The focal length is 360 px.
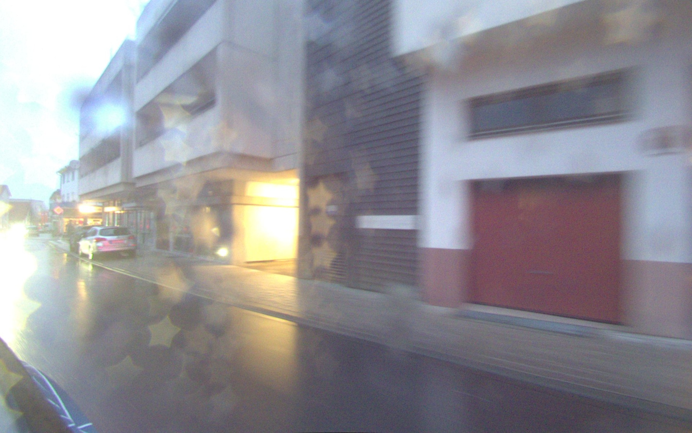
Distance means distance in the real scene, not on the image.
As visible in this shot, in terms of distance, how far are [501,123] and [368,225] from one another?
338cm

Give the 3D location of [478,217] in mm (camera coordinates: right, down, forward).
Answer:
(2429, 31, 6322)

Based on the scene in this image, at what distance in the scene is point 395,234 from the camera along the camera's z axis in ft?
24.7

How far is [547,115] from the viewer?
5487mm

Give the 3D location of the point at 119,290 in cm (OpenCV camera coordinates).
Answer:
(-993, 327, 1615)

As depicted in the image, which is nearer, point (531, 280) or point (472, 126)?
point (531, 280)

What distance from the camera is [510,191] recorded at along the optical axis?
5.94m

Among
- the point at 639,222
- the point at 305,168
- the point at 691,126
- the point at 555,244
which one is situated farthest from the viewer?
the point at 305,168

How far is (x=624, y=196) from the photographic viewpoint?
16.7 feet

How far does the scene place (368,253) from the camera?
7998mm

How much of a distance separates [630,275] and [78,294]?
417 inches

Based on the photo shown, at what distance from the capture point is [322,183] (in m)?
9.50

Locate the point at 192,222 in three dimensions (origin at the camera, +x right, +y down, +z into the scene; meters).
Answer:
(-6.40, 0.29, 15.53)

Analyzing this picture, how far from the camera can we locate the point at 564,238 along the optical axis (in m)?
5.54

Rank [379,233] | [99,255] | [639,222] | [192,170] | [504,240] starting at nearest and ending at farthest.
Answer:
1. [639,222]
2. [504,240]
3. [379,233]
4. [192,170]
5. [99,255]

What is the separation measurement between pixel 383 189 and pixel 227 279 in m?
7.89

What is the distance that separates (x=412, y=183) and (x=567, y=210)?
2672 millimetres

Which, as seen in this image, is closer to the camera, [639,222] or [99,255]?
[639,222]

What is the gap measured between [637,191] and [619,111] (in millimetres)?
1099

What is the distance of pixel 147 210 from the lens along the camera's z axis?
807 inches

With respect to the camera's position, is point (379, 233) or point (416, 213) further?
point (379, 233)

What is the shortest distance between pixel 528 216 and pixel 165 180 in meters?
12.7

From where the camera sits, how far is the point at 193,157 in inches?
450
